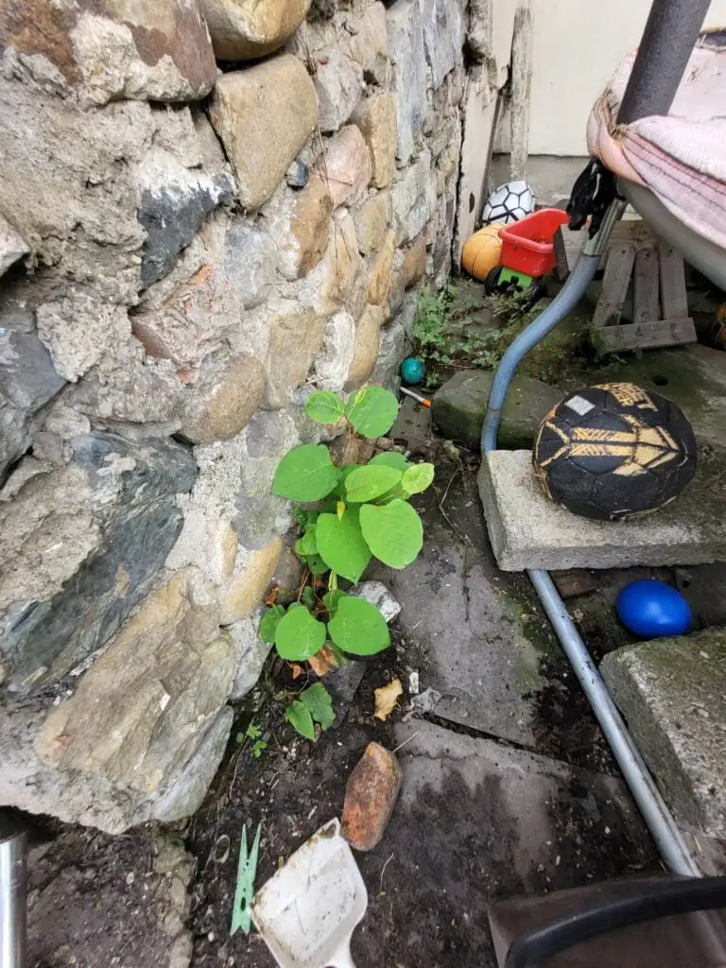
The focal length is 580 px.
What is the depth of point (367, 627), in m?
0.582
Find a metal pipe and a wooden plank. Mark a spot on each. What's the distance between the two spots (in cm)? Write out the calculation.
Metal pipe: pixel (614, 733), depth ≈ 63.6 cm
Wooden plank: pixel (646, 335), depth ≈ 110.7 cm
Difference in the image plane ≈ 61.9 cm
Depth difference = 110.7 - 63.6 = 47.1 cm
Distance = sqrt(difference in the image plane^2 + depth difference^2) = sqrt(61.9^2 + 47.1^2) = 77.8 cm
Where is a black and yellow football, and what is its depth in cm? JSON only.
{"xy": [613, 451], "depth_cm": 70.4}
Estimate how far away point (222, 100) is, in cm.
39.5
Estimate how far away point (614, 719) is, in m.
0.642
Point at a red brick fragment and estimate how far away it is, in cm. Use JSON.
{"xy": [370, 797], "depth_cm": 60.0}
